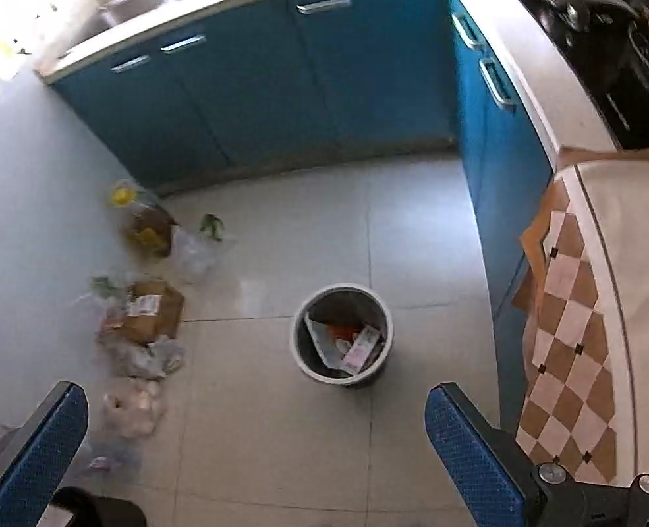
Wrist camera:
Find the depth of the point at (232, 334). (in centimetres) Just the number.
121.8
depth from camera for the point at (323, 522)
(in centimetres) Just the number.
90.3
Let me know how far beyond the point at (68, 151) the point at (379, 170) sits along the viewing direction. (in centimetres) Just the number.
30.8
